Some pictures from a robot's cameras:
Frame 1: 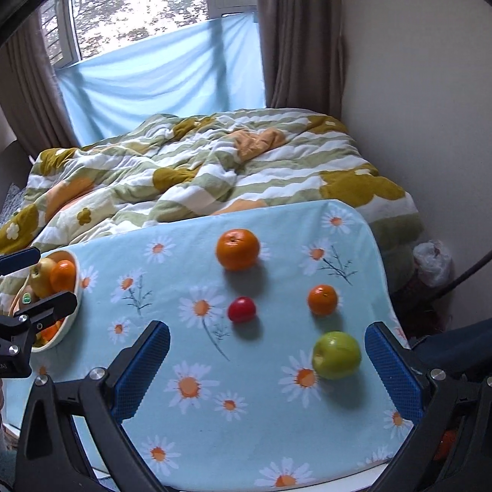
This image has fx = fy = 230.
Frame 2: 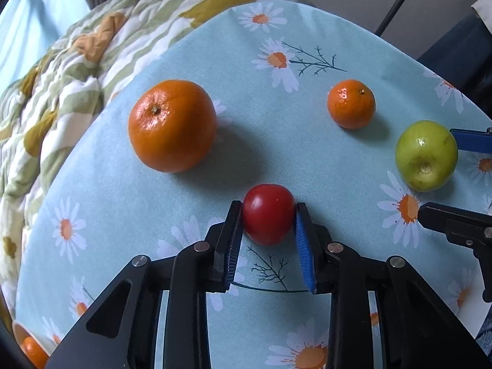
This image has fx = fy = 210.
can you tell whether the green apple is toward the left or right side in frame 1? right
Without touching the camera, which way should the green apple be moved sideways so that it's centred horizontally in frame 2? left
